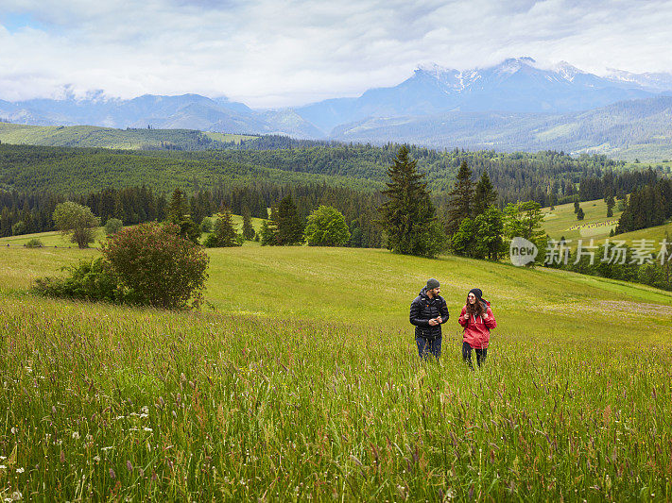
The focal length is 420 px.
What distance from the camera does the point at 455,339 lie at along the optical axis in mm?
11512

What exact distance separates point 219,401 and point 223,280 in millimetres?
38195

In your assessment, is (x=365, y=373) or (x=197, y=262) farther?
(x=197, y=262)

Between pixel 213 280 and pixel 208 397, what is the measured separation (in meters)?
37.2

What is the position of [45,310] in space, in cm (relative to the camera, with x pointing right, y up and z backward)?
(-712, -144, -1033)

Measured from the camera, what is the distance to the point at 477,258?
78157 millimetres

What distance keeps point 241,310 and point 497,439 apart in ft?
88.3

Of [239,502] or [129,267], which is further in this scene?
[129,267]

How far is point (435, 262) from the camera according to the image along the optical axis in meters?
63.5

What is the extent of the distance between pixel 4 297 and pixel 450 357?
1577cm

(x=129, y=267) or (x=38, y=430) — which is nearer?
(x=38, y=430)

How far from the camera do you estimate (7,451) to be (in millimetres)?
2606

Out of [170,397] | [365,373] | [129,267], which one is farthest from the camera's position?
[129,267]

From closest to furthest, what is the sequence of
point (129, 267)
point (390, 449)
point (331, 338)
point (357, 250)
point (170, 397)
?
point (390, 449), point (170, 397), point (331, 338), point (129, 267), point (357, 250)

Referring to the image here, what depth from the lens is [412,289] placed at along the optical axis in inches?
1812

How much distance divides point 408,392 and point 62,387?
3031 mm

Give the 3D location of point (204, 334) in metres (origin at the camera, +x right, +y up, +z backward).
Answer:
(-2.26, -1.43, -7.20)

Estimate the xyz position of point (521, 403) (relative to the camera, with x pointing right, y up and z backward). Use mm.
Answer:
(1661, -1364, -3709)

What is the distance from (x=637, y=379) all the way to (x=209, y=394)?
510cm

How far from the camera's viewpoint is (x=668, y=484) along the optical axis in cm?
219

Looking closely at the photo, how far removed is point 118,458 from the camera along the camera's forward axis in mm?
2444

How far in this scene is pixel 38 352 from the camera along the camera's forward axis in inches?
171

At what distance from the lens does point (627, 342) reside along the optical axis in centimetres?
2014
